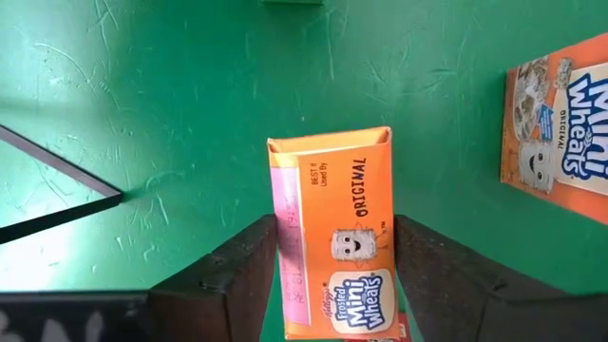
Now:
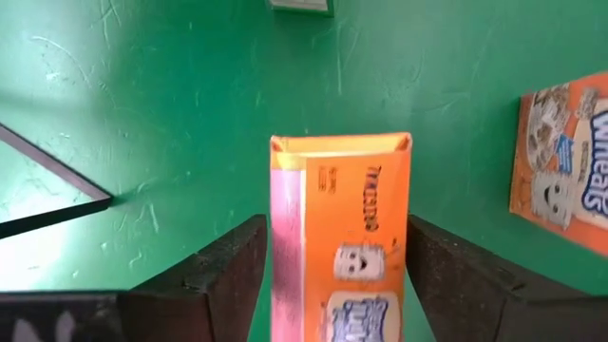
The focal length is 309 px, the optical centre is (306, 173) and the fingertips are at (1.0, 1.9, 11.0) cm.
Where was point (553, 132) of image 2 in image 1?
[535, 103]
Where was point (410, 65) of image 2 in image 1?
[398, 48]
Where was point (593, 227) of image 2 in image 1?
[572, 189]
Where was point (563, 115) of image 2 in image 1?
[544, 86]
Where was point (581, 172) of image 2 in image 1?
[560, 139]
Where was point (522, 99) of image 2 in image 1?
[507, 73]
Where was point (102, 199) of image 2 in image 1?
[113, 195]
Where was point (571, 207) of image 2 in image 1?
[553, 173]
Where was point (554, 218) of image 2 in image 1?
[539, 184]
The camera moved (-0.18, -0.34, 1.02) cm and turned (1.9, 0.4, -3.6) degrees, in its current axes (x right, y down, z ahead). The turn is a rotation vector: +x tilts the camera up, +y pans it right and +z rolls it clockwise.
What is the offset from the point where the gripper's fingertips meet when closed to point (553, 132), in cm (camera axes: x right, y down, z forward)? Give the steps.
In image 1: (535, 103)
Lens distortion: small
Corrected for the turn = (535, 103) rotated by (-1.9, -0.4, 3.6) degrees = (534, 128)
Disparity in x = 534 - 553 = -19 px
Pixels from centre = 534 - 306 = 228 px
Depth = (focal length · move right - pixels from centre · move ahead) / disparity = (309 · (-0.18) - 228 · 1.02) / (-19) = (-55.62 - 232.56) / (-19) = -288.18 / (-19) = 15.2 cm
Right of the camera ≈ 12.3 cm
Down from the camera ≈ -2.1 cm
Offset = (right, down, depth) - fingertips = (12.3, -2.1, 15.2) - (1.0, 1.9, 11.0) = (11.3, -4.0, 4.2) cm
Between the fingers? no
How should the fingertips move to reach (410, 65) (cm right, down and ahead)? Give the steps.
In image 1: (398, 48)
Lens distortion: small
Corrected for the turn = (398, 48) rotated by (-1.9, -0.4, 3.6) degrees = (402, 66)
Disparity in x = 402 - 410 = -8 px, too small to triangulate
Estimated depth ≈ 19.3 cm
Right of the camera ≈ 6.6 cm
Down from the camera ≈ -6.9 cm
Offset = (right, down, depth) - fingertips = (6.6, -6.9, 19.3) - (1.0, 1.9, 11.0) = (5.6, -8.8, 8.3) cm
Between the fingers? no
